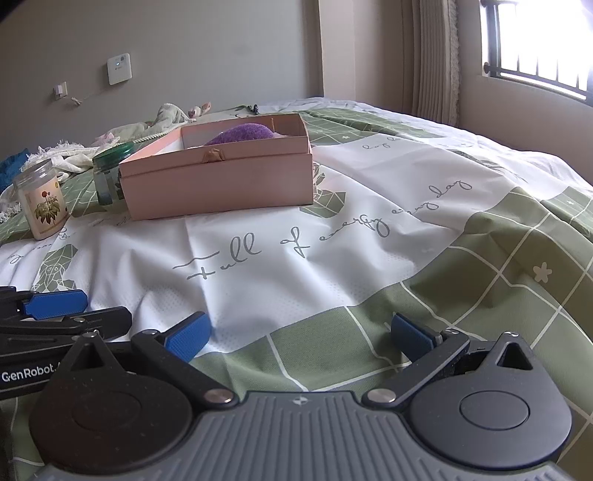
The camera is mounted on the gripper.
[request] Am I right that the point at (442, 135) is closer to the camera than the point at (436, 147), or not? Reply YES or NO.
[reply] NO
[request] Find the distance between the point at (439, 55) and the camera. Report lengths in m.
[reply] 1.211 m
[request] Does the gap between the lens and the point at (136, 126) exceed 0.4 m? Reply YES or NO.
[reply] YES
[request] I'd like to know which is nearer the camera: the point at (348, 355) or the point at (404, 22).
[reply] The point at (348, 355)
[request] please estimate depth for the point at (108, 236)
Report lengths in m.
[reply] 0.238 m
